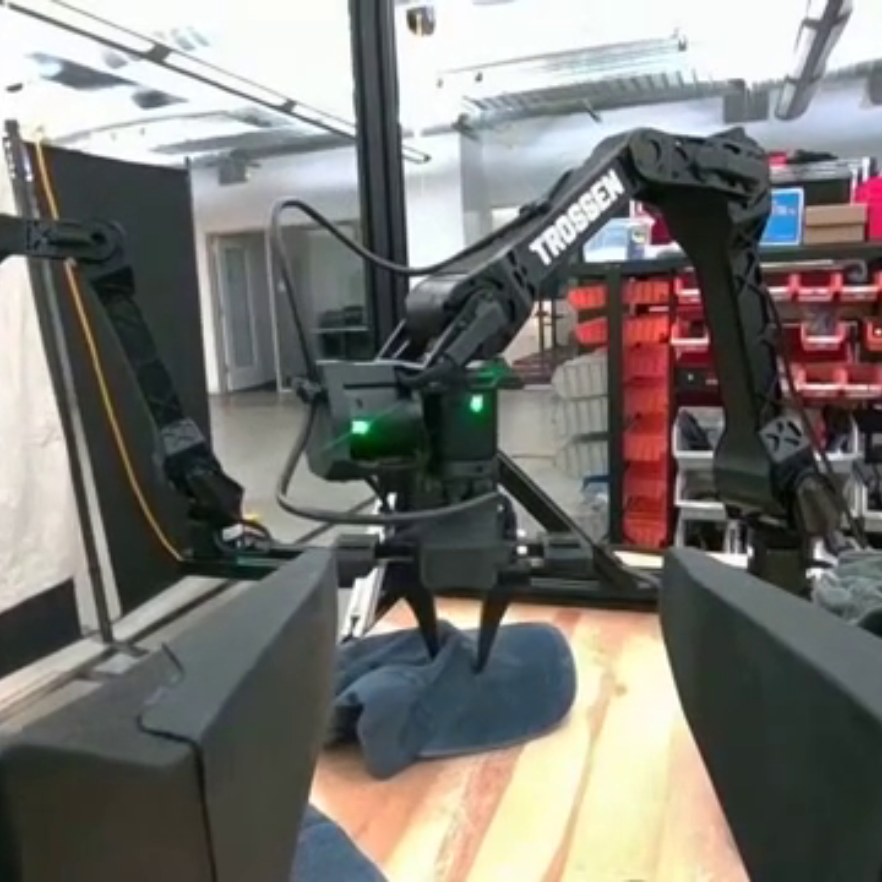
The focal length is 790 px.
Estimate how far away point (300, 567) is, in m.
0.10
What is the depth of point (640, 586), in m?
0.73
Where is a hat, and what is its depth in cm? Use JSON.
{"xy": [452, 699], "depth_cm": 53.7}
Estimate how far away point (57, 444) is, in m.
2.37
